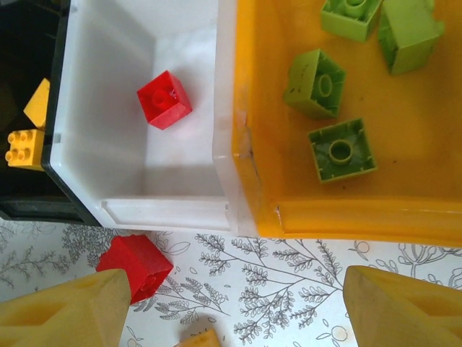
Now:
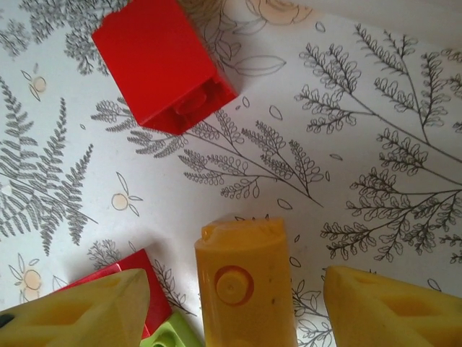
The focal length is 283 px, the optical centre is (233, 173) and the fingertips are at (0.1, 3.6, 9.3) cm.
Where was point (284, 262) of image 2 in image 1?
out of view
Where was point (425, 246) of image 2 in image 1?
[284, 323]
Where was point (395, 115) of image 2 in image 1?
[246, 256]
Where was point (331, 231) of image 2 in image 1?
[238, 328]
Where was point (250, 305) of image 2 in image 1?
out of view
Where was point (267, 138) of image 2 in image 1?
[193, 285]
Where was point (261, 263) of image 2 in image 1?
out of view
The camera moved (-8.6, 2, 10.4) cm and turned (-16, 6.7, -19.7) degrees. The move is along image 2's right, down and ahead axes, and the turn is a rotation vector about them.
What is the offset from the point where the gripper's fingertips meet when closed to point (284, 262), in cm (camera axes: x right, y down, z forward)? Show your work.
In image 1: out of view, so can't triangulate
Estimated depth: about 9.6 cm
Right of the camera = (x - centre x) * depth / focal length = (284 - 233) * 9.6 / 283 = 1.7 cm
Down from the camera = (y - centre y) * depth / focal length = (262 - 173) * 9.6 / 283 = 3.0 cm
Offset = (right, down, depth) - fingertips = (1.7, 3.0, 9.6) - (0.1, 3.6, 9.3) = (1.6, -0.6, 0.3) cm
Would closing now pinch that exact spot? yes
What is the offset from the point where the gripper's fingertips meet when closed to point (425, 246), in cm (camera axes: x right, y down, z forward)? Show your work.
In image 1: (284, 323)
Lens distortion: small
Corrected for the turn = (284, 323) rotated by (16, -6.7, 19.7) degrees = (212, 236)
Parallax in x = 212 - 425 = -213 px
Pixels from centre = 212 - 233 = -21 px
Depth = (focal length * move right - pixels from centre * move ahead) / parallax = (283 * (-8.6) - (-21) * 10.4) / (-213) = (-2433.8 - (-218.4)) / (-213) = -2215.4 / (-213) = 10.4 cm
Right of the camera = (x - centre x) * depth / focal length = (425 - 233) * 10.4 / 283 = 7.1 cm
Down from the camera = (y - centre y) * depth / focal length = (246 - 173) * 10.4 / 283 = 2.7 cm
Offset = (right, down, depth) - fingertips = (7.1, 2.7, 10.4) - (0.1, 3.6, 9.3) = (7.0, -0.9, 1.1) cm
Would closing now pinch that exact spot? no
